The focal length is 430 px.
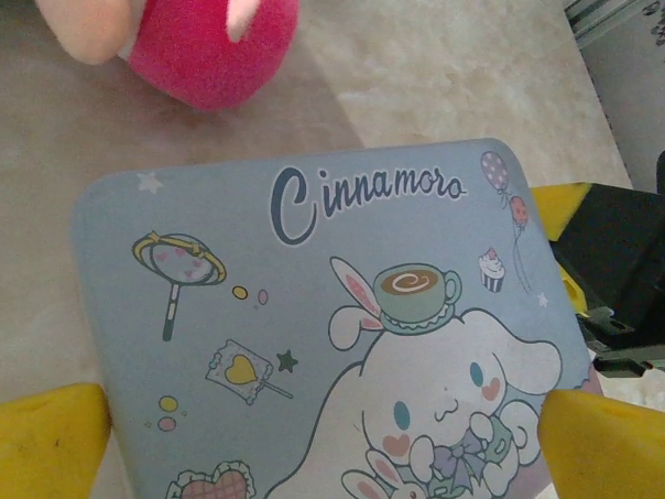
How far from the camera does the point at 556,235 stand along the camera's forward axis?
0.621 feet

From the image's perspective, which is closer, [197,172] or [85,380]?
[197,172]

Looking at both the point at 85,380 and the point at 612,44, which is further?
the point at 612,44

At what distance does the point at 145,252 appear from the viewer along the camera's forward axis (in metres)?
0.099

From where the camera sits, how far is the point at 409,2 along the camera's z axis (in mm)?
306

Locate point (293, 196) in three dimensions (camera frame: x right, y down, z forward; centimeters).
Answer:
(-1.1, -1.5, 12.4)

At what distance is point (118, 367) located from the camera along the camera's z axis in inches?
3.57

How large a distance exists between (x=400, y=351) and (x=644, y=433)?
0.222 ft

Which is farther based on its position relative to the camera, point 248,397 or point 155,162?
point 155,162

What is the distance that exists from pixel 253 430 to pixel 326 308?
0.037 metres

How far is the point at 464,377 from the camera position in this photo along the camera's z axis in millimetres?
143

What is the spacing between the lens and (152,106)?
18.8 cm

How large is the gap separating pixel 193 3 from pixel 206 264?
0.092 metres

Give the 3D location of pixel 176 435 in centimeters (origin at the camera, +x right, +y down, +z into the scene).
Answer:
(-3.4, 4.1, 9.4)

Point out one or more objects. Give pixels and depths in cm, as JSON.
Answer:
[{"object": "pale-blue tin", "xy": [307, 315], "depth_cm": 11.8}]

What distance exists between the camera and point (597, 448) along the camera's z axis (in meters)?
0.077

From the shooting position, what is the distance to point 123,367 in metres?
0.091

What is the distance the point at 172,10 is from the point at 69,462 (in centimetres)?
13.3
